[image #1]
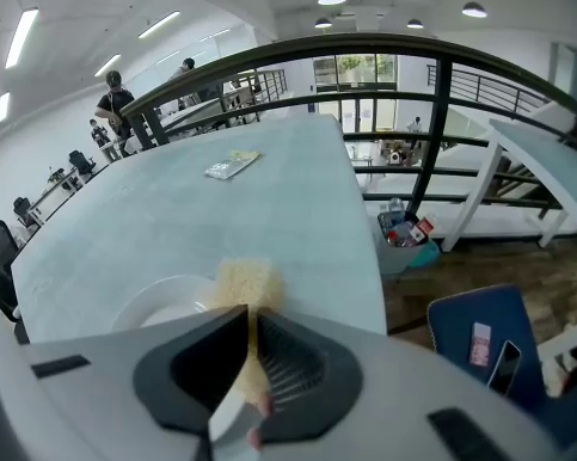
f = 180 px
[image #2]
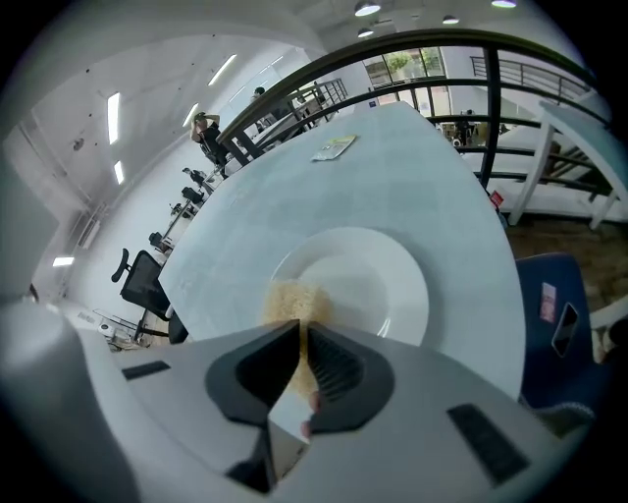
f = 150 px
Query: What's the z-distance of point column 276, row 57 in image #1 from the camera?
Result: 0.512 m.
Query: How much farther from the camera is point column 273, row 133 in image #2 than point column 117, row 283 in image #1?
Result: 1.050 m.
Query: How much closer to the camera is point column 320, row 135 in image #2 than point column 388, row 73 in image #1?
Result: 4.190 m.
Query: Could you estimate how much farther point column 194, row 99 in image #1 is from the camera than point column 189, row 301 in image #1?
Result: 2.341 m.
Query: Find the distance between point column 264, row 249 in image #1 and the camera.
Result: 0.189 m.
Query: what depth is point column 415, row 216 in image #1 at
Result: 0.817 m.
